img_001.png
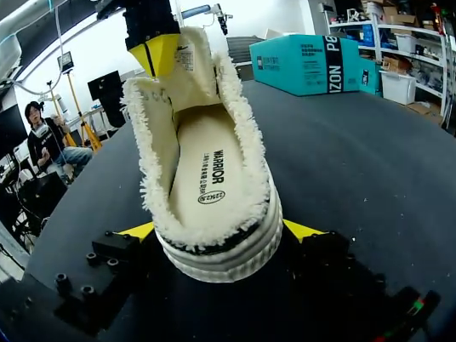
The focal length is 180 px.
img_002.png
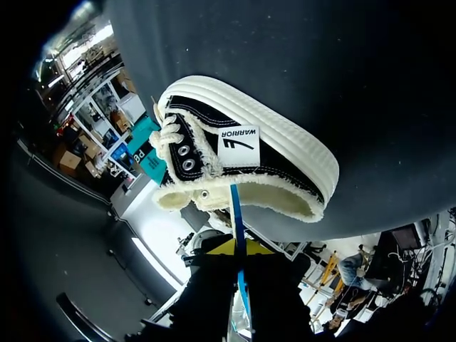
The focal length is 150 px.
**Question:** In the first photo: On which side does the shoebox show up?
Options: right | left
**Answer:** right

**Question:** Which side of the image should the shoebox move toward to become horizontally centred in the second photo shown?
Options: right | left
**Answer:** right

